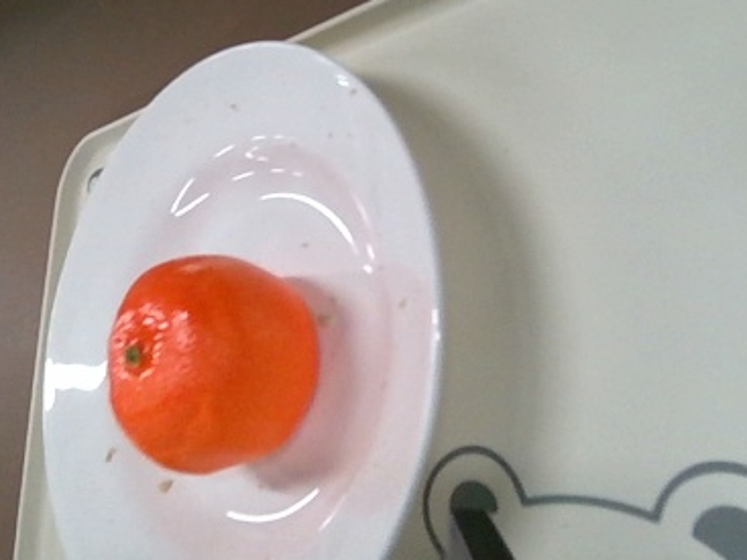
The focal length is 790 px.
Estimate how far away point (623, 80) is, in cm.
21.6
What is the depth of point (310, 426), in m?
0.28
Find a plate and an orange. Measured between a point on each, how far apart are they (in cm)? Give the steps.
Plate: at (265, 157), depth ~ 30.7 cm
Orange: at (212, 357), depth ~ 24.0 cm
Offset in the image plane ~ 6.9 cm
Depth offset = 30.7 - 24.0 = 6.7 cm
Straight-line distance = sqrt(offset in the image plane**2 + depth offset**2) = sqrt(6.9**2 + 6.7**2) = 9.6 cm
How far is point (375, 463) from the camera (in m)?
0.24
